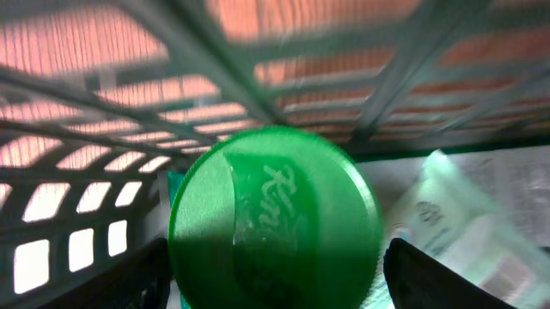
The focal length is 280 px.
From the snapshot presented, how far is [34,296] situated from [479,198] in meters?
0.211

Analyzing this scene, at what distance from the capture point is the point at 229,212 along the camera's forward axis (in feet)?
0.275

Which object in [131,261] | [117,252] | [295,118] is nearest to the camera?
[131,261]

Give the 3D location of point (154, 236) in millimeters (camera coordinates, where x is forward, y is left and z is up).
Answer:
(174, 77, -51)

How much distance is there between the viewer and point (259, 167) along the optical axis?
0.083 metres

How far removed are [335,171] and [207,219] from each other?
0.041 meters

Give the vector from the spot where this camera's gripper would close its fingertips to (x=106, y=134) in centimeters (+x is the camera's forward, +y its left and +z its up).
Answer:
(0.7, 6.2, 4.1)

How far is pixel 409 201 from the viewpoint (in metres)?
0.143

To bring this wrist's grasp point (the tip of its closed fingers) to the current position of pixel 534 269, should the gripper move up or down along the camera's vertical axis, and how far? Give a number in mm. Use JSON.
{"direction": "down", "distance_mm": 22}

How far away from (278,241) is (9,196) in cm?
10.2

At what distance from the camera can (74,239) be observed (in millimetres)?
135

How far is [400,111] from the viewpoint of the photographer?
10.1 cm

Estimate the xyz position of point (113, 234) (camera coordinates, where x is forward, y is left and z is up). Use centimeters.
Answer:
(15.7, 9.3, -4.5)

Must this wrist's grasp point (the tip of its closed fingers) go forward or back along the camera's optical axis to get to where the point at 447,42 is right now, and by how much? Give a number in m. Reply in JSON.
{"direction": "back", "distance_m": 0.040}

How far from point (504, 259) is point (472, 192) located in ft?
0.111

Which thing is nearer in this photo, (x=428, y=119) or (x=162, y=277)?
(x=162, y=277)

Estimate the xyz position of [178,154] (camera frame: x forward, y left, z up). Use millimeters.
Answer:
(154, 55, 0)

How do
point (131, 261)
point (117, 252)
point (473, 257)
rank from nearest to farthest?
point (131, 261) → point (473, 257) → point (117, 252)

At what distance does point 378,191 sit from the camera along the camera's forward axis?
0.511ft

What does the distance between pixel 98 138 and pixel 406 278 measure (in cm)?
11.7

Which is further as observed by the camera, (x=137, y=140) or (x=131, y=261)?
(x=137, y=140)

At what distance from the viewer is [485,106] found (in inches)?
3.83

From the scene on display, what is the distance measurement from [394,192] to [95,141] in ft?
0.476

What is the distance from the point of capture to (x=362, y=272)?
0.079 meters

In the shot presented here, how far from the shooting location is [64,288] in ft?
0.426

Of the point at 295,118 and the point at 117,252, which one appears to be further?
the point at 117,252

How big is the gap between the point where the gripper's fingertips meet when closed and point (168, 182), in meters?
0.100
